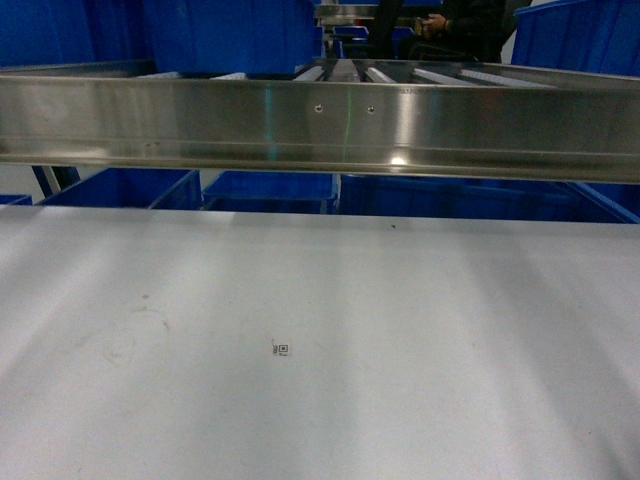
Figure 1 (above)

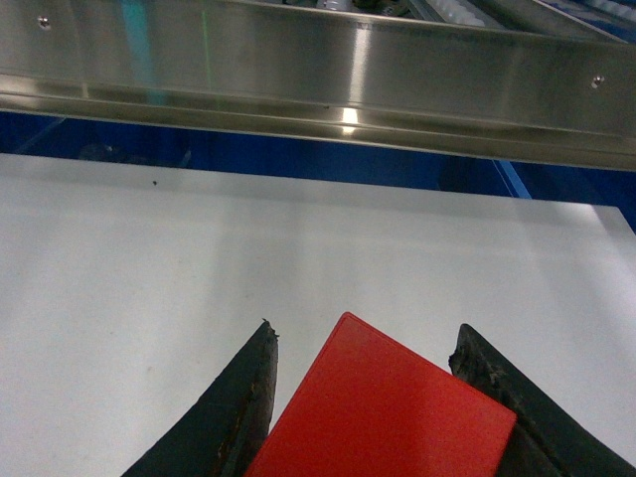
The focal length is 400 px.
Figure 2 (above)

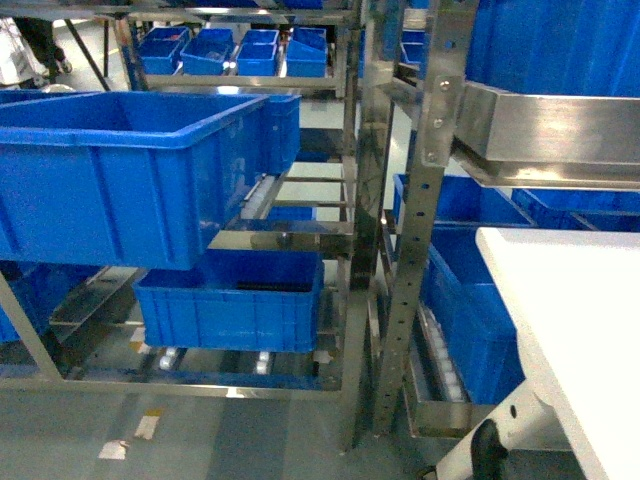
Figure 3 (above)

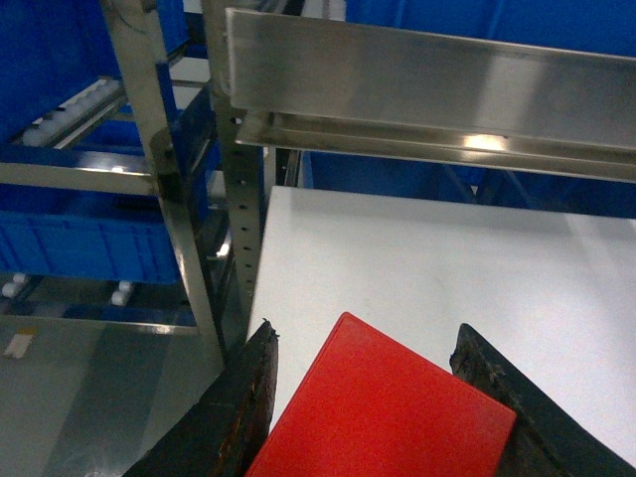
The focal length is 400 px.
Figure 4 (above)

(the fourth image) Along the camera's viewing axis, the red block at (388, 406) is 7 cm out.
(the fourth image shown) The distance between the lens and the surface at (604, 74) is 29 cm.
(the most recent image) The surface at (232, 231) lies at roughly 66 cm from the camera.
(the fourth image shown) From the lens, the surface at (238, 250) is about 70 cm away.
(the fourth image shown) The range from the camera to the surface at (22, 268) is 85 cm.
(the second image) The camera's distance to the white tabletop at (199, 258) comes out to 35 cm.
